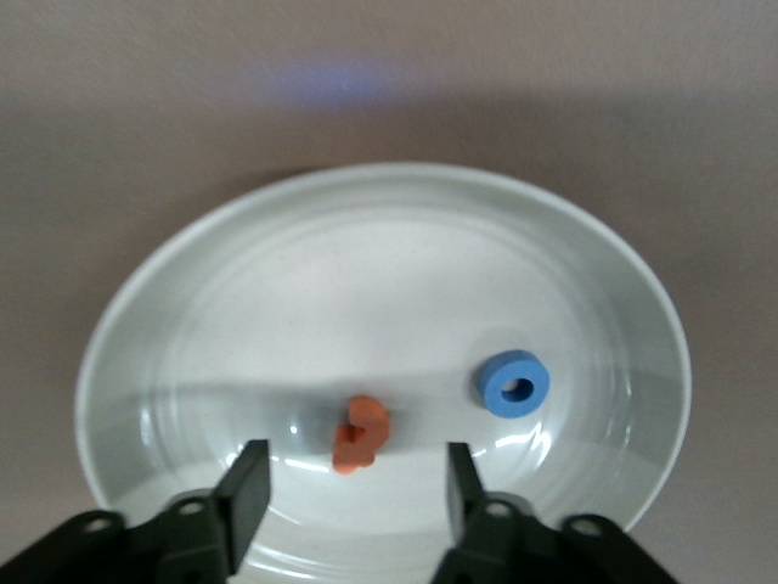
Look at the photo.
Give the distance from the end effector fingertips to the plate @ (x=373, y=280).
6.6 centimetres
